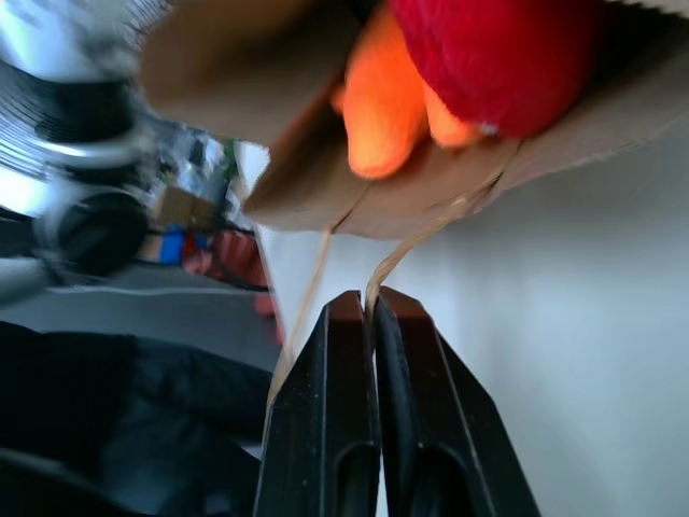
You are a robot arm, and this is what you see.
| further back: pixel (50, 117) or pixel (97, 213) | pixel (97, 213) |
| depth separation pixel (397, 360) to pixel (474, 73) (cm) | 2.5 |
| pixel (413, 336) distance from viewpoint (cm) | 7.2 |
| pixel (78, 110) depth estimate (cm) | 23.9 |
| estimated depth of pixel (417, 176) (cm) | 15.6 |
